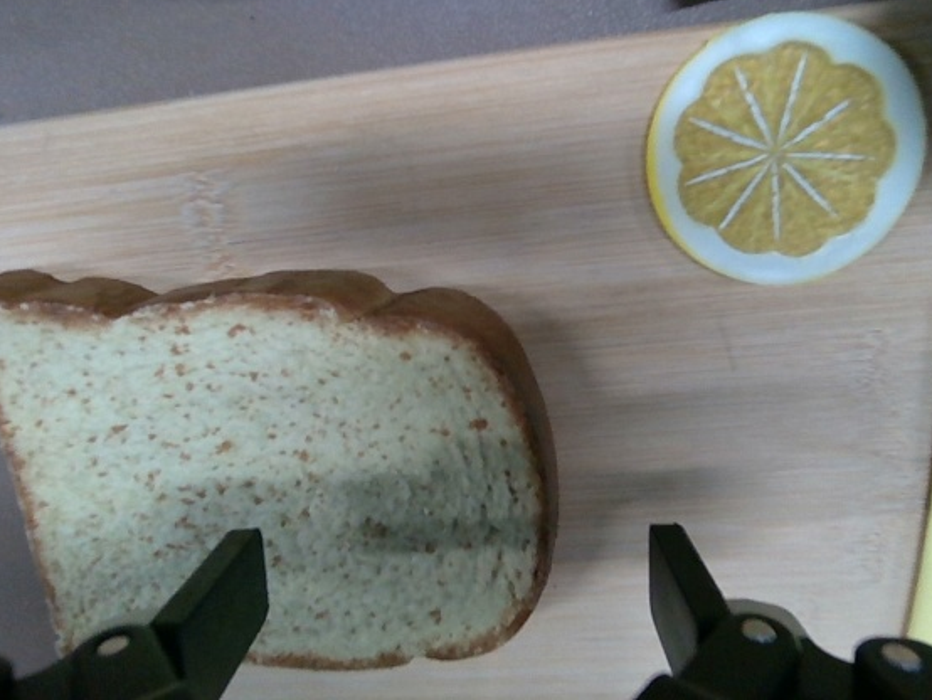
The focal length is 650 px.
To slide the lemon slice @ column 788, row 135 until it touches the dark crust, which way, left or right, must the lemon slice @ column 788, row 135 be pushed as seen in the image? left
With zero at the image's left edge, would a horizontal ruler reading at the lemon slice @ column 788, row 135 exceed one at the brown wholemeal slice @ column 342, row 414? yes
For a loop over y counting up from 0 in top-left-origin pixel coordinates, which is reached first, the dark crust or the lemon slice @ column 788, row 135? the lemon slice
